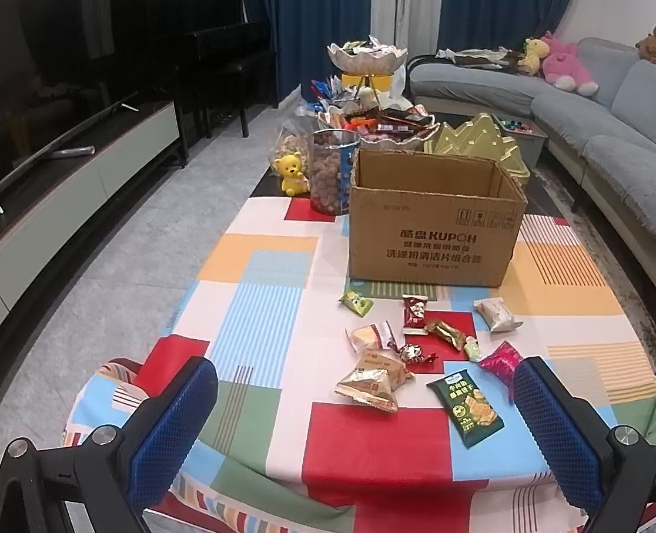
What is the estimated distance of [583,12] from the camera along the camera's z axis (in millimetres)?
1858

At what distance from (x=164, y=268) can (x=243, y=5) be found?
95.12 inches

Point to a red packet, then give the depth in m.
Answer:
[414,313], 0.454 m

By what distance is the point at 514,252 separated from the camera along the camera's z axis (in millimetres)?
571

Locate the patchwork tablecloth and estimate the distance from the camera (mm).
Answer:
[251, 304], 505 mm

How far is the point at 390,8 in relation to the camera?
217.8 centimetres

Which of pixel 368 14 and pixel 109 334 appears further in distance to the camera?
pixel 368 14

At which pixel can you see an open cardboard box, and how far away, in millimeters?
(434, 234), 457 millimeters

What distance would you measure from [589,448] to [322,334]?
41.0 cm

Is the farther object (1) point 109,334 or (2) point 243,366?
(1) point 109,334

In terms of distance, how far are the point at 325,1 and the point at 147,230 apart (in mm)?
2107

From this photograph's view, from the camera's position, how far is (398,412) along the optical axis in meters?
0.368

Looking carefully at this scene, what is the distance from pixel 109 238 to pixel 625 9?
140.64 inches

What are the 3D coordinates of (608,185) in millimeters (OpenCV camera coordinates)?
(1083, -312, 1070)

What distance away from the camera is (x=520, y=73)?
6.572ft

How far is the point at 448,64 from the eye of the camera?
1.947 metres

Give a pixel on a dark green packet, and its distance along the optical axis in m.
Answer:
[466,407], 0.353 m

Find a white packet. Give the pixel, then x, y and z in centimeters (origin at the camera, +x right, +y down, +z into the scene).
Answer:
(495, 314), at (21.8, 6.5, 43.5)

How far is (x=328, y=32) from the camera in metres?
2.340

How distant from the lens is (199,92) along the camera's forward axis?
6.504 ft

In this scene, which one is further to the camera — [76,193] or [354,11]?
[354,11]

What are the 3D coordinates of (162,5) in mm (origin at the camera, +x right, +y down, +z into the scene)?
(-957, -1405, 1449)

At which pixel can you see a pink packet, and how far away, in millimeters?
(499, 360), 376 millimeters
